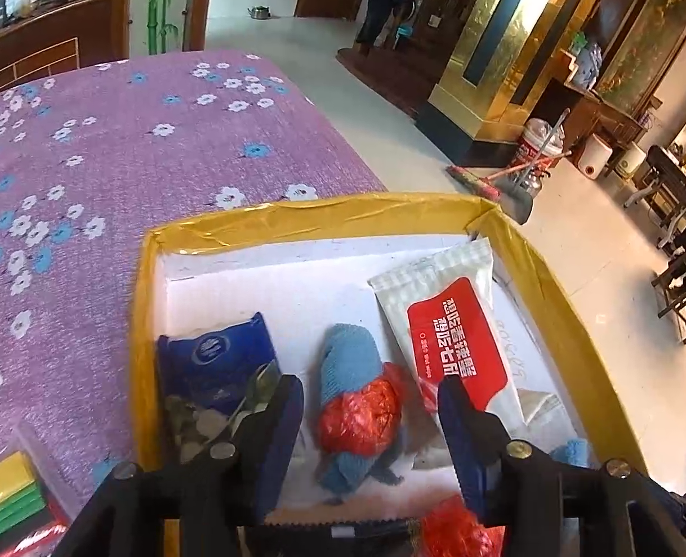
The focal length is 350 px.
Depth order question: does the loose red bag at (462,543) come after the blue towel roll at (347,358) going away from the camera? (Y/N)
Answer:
N.
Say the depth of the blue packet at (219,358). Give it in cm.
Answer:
Approximately 14.6 cm.
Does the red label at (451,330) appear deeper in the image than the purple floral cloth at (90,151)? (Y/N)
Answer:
N.
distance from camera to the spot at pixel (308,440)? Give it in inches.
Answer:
Approximately 6.0 in.
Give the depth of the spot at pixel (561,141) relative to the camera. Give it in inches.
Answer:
Approximately 72.2 in.
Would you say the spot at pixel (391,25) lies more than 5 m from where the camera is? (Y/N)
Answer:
N.
